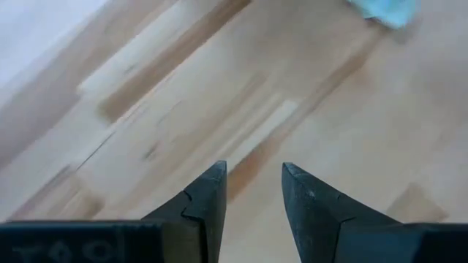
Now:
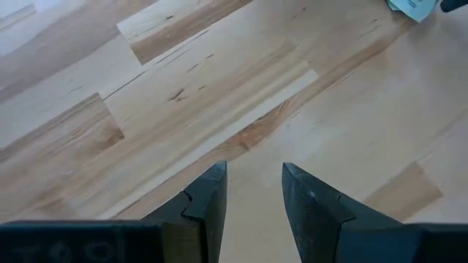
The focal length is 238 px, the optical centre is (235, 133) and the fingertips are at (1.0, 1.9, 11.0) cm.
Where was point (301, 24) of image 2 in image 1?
[269, 50]
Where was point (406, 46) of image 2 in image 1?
[387, 55]
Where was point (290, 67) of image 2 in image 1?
[265, 100]
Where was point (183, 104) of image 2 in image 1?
[160, 159]
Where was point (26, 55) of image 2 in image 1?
out of view
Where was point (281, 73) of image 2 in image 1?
[257, 108]
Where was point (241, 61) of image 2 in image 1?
[212, 103]
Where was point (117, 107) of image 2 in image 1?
[91, 176]
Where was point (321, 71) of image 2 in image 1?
[298, 99]
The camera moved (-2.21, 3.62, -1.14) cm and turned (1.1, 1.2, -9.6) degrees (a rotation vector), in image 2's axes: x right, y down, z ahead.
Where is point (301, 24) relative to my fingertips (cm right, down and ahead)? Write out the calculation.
Same point in image 1: (269, 50)
Lens distortion: small
Corrected for the turn = (269, 50) rotated by (-1.1, -1.2, 9.6) degrees = (277, 62)
Shift in y = 62 − 24 = 38 px
Pixels from centre = 62 − 133 = -71 px
Depth = (focal length × move down − pixels from centre × move ahead) ÷ shift = (238 × 3.62 − (-71) × (-1.14)) ÷ 38 = (861.56 − 80.94) ÷ 38 = 780.62 ÷ 38 = 20.5 cm
Right of the camera = (x − centre x) × depth ÷ focal length = (301 − 235) × 20.5 ÷ 238 = 5.7 cm
Down from the camera = (y − centre y) × depth ÷ focal length = (24 − 133) × 20.5 ÷ 238 = -9.4 cm
From the fingertips = (right, down, depth) − fingertips = (5.7, -9.4, 20.5) − (1.0, 1.9, 11.0) = (4.7, -11.3, 9.5) cm
Would closing now pinch that exact spot? no
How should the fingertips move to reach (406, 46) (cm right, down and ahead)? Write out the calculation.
Same point in image 1: (387, 55)
Lens distortion: small
Corrected for the turn = (387, 55) rotated by (-1.1, -1.2, 9.6) degrees = (390, 86)
Shift in y = 86 − 46 = 40 px
Pixels from centre = 86 − 133 = -47 px
Depth = (focal length × move down − pixels from centre × move ahead) ÷ shift = (238 × 3.62 − (-47) × (-1.14)) ÷ 40 = (861.56 − 53.58) ÷ 40 = 807.98 ÷ 40 = 20.2 cm
Right of the camera ≈ 14.7 cm
Down from the camera ≈ -7.5 cm
From the fingertips = (right, down, depth) − fingertips = (14.7, -7.5, 20.2) − (1.0, 1.9, 11.0) = (13.7, -9.4, 9.2) cm
Would closing now pinch that exact spot? no
